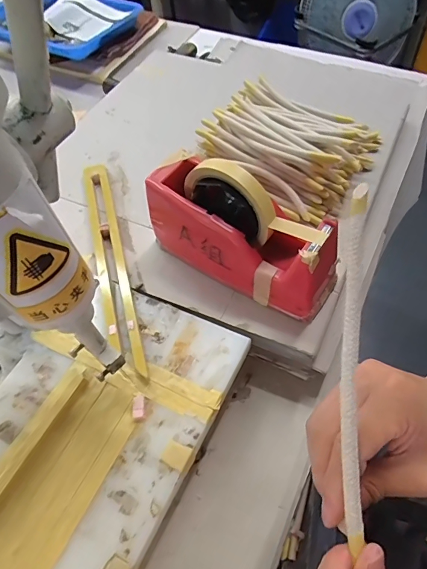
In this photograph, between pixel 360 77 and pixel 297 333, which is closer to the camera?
pixel 297 333

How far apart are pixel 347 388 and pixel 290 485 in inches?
8.56

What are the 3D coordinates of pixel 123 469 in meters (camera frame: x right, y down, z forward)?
(-0.076, 0.160, 0.344)

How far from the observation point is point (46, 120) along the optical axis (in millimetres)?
264

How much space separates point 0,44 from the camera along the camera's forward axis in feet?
2.66

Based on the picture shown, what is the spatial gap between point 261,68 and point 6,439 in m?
0.69

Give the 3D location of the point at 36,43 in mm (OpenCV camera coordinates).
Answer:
(-91, -125, 220)

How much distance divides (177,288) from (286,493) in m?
0.23

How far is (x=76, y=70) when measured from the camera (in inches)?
29.97

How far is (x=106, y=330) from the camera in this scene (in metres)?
0.41

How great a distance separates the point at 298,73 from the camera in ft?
2.31

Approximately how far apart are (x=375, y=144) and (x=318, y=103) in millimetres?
260

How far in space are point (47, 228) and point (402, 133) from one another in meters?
0.56

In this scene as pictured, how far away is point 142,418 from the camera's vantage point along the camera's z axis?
0.36 meters

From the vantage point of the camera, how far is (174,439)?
1.155 feet

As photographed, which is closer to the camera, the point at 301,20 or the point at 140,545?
the point at 140,545

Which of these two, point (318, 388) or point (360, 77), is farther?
point (360, 77)

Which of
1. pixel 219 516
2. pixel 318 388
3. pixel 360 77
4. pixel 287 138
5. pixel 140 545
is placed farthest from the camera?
pixel 360 77

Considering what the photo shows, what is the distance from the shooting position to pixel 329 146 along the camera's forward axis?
457mm

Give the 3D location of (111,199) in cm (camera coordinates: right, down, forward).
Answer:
(-12.6, -10.6, 51.7)

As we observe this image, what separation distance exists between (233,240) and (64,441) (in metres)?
0.23

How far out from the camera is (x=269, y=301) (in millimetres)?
406

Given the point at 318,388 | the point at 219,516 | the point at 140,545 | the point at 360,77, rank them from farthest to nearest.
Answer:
the point at 360,77 → the point at 318,388 → the point at 219,516 → the point at 140,545
